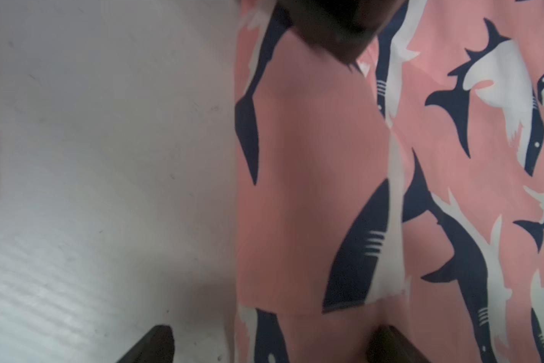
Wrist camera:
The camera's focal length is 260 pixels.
[request] How far across, left or right, is the fabric at <462, 247> from the jaws? Use a full sentence.
[reply] Laterally, the fabric at <462, 247> lies away from the gripper tips by 13.3 centimeters right.
[request] how much further does the gripper need to advance to be level with the fabric at <462, 247>
Use a full sentence.
[reply] The approach depth from the fingertips to the fabric at <462, 247> is about 8.5 centimeters.
